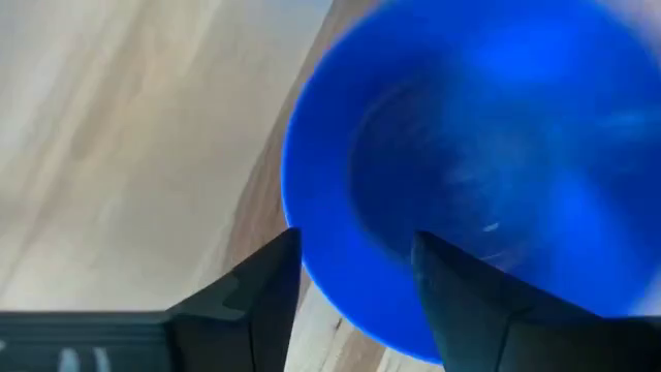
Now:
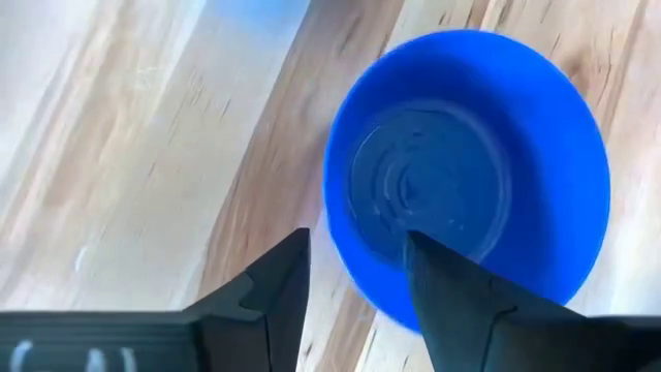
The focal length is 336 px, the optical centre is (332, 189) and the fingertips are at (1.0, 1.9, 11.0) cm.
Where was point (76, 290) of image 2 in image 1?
[94, 258]
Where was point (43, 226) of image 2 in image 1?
[67, 178]
